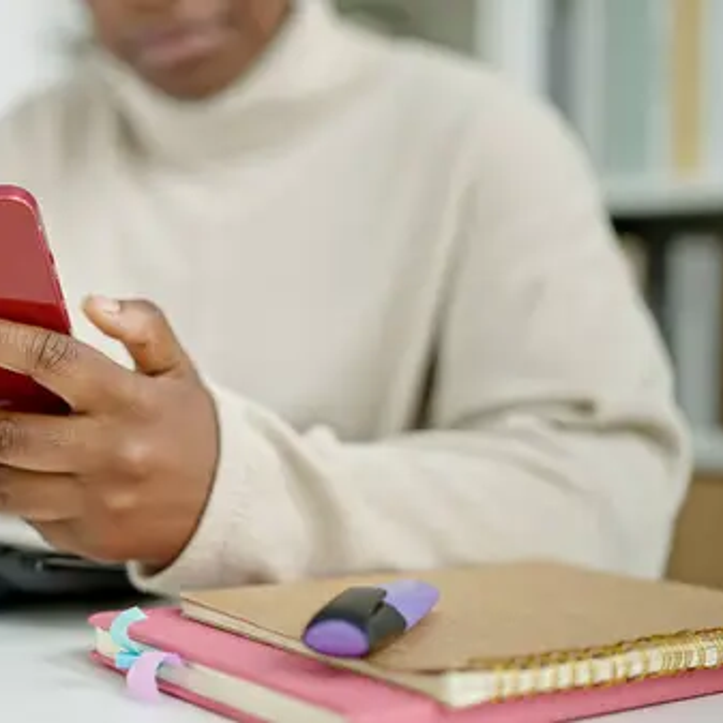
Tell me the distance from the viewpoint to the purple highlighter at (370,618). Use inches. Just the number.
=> 29.8
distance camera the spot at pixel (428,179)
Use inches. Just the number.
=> 47.7
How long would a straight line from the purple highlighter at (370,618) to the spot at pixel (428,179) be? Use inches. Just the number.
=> 19.8
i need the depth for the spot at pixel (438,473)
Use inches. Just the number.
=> 38.9
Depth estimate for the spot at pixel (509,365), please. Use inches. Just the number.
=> 43.4
